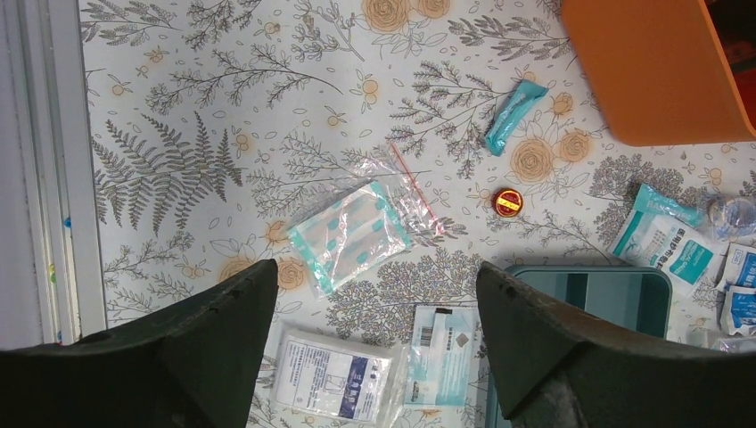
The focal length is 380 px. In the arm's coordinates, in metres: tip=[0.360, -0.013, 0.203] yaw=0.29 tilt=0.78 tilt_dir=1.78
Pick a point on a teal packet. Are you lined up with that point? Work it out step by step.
Teal packet: at (529, 93)
Where the gripper would land if lowered straight down: (361, 218)
Error right in the picture: about 0.145 m
Error up in the picture: about 0.108 m
Picture right, in the arm's axes = (cos(yaw), sin(yaw)) = (cos(0.29), sin(0.29)) = (0.958, 0.286)
Picture up, in the arm's axes = (-sin(yaw), cos(yaw)) = (-0.286, 0.958)
Move = error right * picture right + error up * picture up = 0.145 * (0.958, 0.286) + 0.108 * (-0.286, 0.958) = (0.108, 0.145) m
Goal = tip + move = (0.360, -0.013) + (0.108, 0.145) = (0.468, 0.132) m
Distance to move = sqrt(0.108^2 + 0.145^2) = 0.181 m
Lined up (within 0.02 m)? 0.181 >= 0.02, so no
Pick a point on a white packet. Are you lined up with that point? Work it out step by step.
White packet: at (337, 376)
Where the gripper would land if lowered straight down: (361, 218)
Error right in the picture: about -0.021 m
Error up in the picture: about -0.137 m
Picture right, in the arm's axes = (cos(yaw), sin(yaw)) = (cos(0.29), sin(0.29)) = (0.958, 0.286)
Picture up, in the arm's axes = (-sin(yaw), cos(yaw)) = (-0.286, 0.958)
Move = error right * picture right + error up * picture up = -0.021 * (0.958, 0.286) + (-0.137) * (-0.286, 0.958) = (0.019, -0.137) m
Goal = tip + move = (0.360, -0.013) + (0.019, -0.137) = (0.379, -0.150) m
Distance to move = sqrt(0.019^2 + (-0.137)^2) = 0.138 m
Lined up (within 0.02 m)? 0.138 >= 0.02, so no
